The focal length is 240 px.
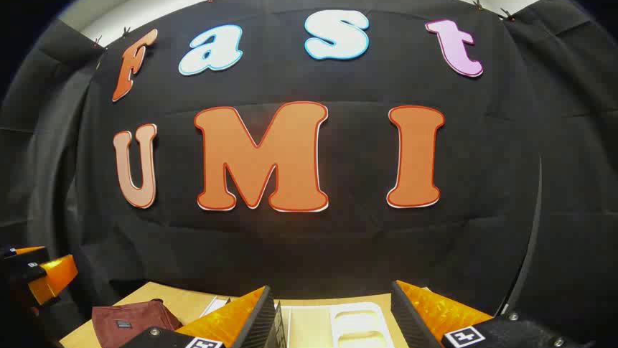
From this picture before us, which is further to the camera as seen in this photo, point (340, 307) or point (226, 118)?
point (226, 118)

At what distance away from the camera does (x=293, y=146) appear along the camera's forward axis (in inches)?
23.55

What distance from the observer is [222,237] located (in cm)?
64.1

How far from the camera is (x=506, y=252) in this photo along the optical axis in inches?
23.65

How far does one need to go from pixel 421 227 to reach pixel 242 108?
2.167 feet

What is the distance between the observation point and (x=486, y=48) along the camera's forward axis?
0.568 metres

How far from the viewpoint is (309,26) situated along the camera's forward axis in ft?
1.966

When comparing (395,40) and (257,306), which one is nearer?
(257,306)

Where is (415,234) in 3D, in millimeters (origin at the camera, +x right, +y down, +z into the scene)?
(325, 208, 631)

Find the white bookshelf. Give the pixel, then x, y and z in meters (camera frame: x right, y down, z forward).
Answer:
(362,346), at (0.090, 0.343, 0.287)

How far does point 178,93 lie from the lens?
62.8 centimetres

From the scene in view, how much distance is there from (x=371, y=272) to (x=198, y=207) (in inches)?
22.95

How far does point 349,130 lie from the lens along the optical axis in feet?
1.959

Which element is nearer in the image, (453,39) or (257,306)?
(257,306)

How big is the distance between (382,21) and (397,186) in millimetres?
626

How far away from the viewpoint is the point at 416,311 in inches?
3.52

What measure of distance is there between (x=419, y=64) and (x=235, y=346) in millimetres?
797

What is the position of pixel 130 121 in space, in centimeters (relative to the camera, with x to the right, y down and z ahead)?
(-67.3, -23.5, 64.9)
